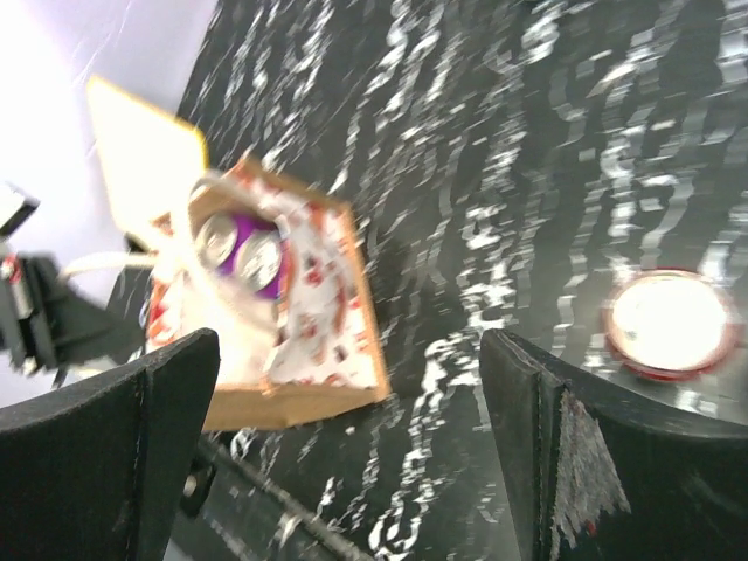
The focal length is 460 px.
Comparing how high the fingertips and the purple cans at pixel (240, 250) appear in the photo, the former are lower.
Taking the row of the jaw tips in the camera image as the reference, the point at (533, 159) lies above it.
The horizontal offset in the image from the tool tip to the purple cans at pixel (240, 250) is 11.4 cm left.
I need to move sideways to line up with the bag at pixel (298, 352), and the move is 5.0 cm left.
